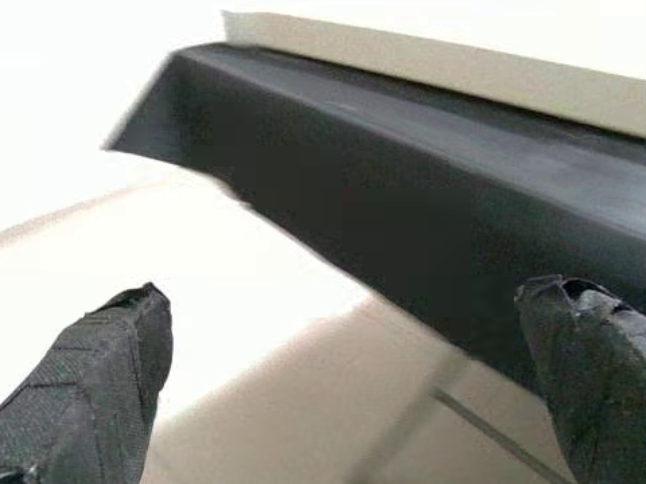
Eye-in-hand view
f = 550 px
1. Identify whichever of the surface at <565, 203> and the surface at <221, 84> lies farther from the camera.
the surface at <221, 84>
2. As seen in the photo, which lies farther from the camera: the surface at <560, 330> or the surface at <250, 476>?
the surface at <250, 476>
3. Along the camera's optical axis, how much farther is the surface at <532, 183> than the surface at <62, 369>?
5.7 inches
4. How far is the surface at <250, 476> from the surface at <560, 330>?
32.8 inches
5. Could you estimate how far the surface at <326, 46> is from the camera?
13.1 inches
